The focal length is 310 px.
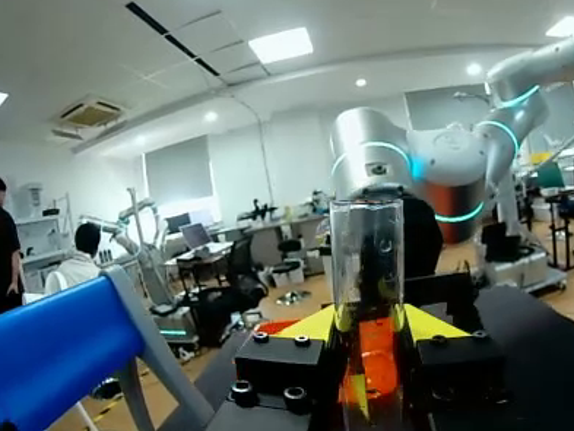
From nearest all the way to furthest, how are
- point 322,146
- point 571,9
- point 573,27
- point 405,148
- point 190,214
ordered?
point 405,148, point 571,9, point 573,27, point 322,146, point 190,214

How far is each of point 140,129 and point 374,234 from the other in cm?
491.9

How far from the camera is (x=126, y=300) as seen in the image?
239mm

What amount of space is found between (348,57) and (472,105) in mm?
2777

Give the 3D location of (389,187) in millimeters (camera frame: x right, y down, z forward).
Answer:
(100, -27, 293)

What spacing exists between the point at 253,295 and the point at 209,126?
3.674 m

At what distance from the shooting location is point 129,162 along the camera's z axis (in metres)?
5.809

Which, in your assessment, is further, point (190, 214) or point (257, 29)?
point (190, 214)

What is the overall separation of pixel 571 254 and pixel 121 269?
328.3 cm

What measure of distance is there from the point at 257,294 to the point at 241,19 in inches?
89.96

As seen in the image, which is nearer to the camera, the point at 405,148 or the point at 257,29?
the point at 405,148

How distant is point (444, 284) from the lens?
243mm

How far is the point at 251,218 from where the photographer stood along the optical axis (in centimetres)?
463.6

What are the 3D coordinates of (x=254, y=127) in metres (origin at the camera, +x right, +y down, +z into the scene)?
(-0.616, -1.535, 5.397)

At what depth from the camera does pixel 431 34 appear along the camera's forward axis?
2856 mm

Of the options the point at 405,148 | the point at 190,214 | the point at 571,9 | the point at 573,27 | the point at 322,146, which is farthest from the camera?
the point at 190,214

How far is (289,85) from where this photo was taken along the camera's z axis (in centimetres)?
389.4

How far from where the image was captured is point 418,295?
24.8cm

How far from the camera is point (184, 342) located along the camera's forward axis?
235.0 centimetres

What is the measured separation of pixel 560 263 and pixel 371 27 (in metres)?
2.987

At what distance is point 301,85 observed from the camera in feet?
13.056

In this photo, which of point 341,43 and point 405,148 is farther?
point 341,43

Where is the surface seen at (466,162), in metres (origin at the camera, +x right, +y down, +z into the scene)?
(0.214, -0.063, 0.325)
